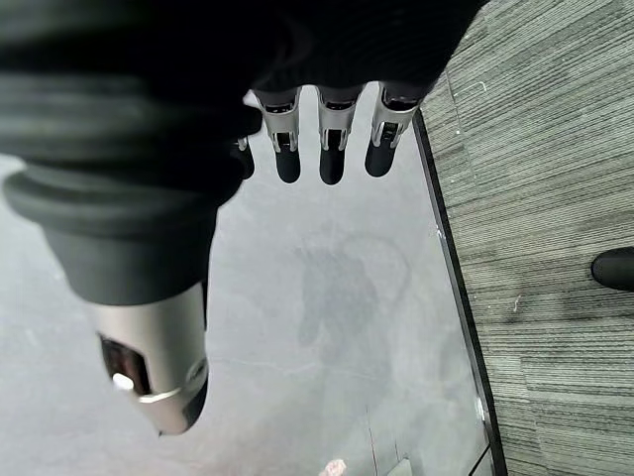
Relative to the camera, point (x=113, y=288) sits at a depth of 6 cm.
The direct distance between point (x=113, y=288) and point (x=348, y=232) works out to 43 cm.
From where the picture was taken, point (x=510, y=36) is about 63 cm away.
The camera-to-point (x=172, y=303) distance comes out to 7 cm.
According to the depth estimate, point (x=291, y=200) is 41 cm from the camera.
